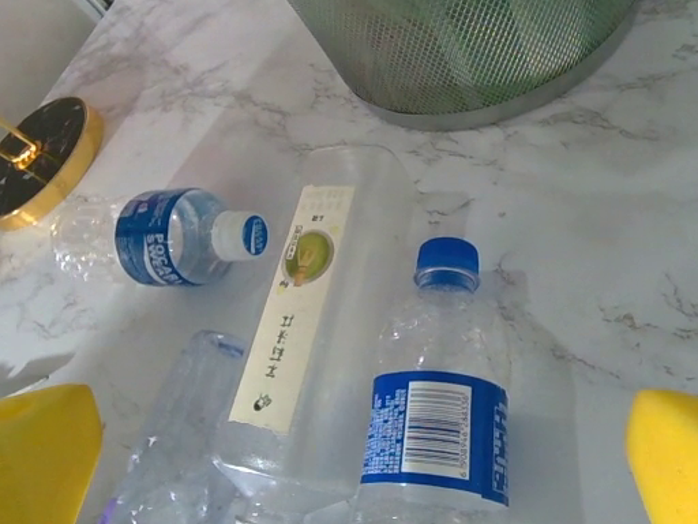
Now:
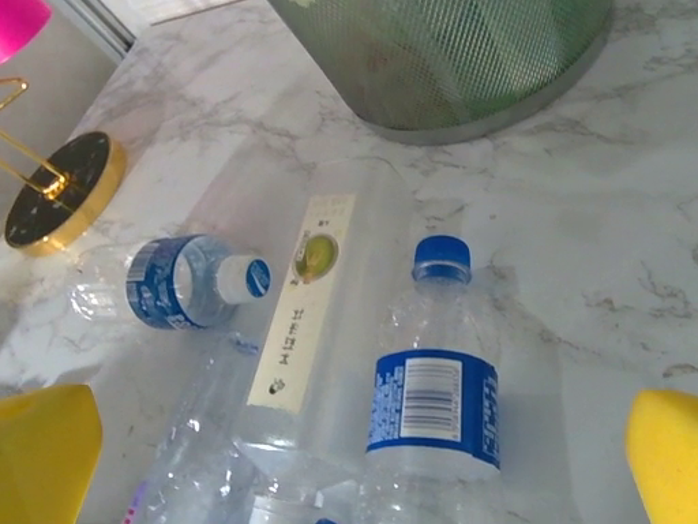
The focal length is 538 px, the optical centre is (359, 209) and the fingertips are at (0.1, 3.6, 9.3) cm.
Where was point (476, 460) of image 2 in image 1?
[485, 500]
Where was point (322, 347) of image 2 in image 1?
[313, 360]
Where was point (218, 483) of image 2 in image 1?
[196, 501]
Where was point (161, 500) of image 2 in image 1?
[132, 521]
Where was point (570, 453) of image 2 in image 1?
[584, 486]
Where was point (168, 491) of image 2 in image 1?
[140, 512]
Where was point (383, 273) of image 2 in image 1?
[382, 274]
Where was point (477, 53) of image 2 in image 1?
[495, 34]
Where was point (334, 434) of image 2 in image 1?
[325, 457]
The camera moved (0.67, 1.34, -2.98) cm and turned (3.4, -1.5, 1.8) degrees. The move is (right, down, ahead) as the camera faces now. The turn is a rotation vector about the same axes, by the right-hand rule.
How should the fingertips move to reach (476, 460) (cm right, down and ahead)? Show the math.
In image 1: (485, 500)
Lens distortion: small
Without the rotation = (485, 500) rotated by (-3.4, 1.5, -1.8) degrees = (515, 540)
Shift in y = 540 - 460 = 80 px
Pixels from centre = 540 - 209 = 331 px
Depth = (focal length * move down - pixels from centre * move ahead) / shift = (538 * 1.34 - 331 * (-2.98)) / 80 = (720.92 - (-986.38)) / 80 = 1707.3 / 80 = 21.3 cm
Right of the camera = (x - centre x) * depth / focal length = (476 - 359) * 21.3 / 538 = 4.6 cm
Down from the camera = (y - centre y) * depth / focal length = (460 - 209) * 21.3 / 538 = 9.9 cm
From the fingertips = (right, down, depth) - fingertips = (4.6, 9.9, 21.3) - (0.1, 3.6, 9.3) = (4.5, 6.3, 12.0) cm
Between the fingers? no
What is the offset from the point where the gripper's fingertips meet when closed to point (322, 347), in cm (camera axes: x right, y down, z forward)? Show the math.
In image 1: (313, 360)
Lens distortion: small
Without the rotation = (313, 360) rotated by (-3.4, 1.5, -1.8) degrees = (332, 396)
Shift in y = 396 - 347 = 49 px
Pixels from centre = 396 - 209 = 187 px
Depth = (focal length * move down - pixels from centre * move ahead) / shift = (538 * 1.34 - 187 * (-2.98)) / 49 = (720.92 - (-557.26)) / 49 = 1278.18 / 49 = 26.1 cm
Right of the camera = (x - centre x) * depth / focal length = (322 - 359) * 26.1 / 538 = -1.8 cm
Down from the camera = (y - centre y) * depth / focal length = (347 - 209) * 26.1 / 538 = 6.7 cm
From the fingertips = (right, down, depth) - fingertips = (-1.8, 6.7, 26.1) - (0.1, 3.6, 9.3) = (-1.9, 3.1, 16.8) cm
Between the fingers? no
